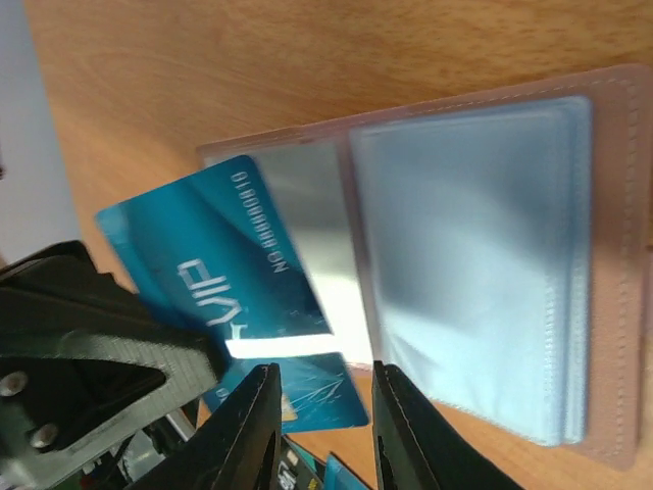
Across the image, toward the card holder at <617, 91>, which way does the teal VIP card at <205, 249> need to go? Left or right?
[A] left [B] right
=> B
Does a 0.009 m forward stroke of the gripper leave the fingertips short of the card holder at <617, 91>?
[A] No [B] Yes
=> B
In screen terms, is the card holder at <617, 91> up or down from the teal VIP card at <205, 249>?
[A] up [B] down
=> A
